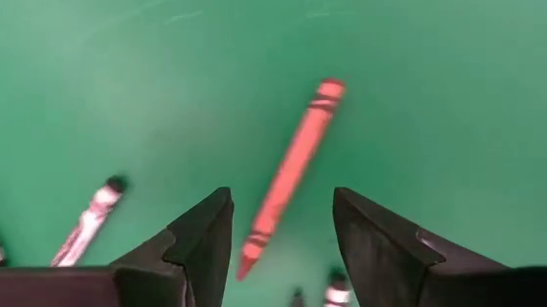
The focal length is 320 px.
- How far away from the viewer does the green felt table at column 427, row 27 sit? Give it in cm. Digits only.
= 14
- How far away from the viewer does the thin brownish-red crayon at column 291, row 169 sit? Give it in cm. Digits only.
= 14
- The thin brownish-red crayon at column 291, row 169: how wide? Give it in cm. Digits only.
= 1
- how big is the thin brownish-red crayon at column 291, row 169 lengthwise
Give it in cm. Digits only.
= 10
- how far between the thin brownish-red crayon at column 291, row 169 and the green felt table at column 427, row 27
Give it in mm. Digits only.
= 88
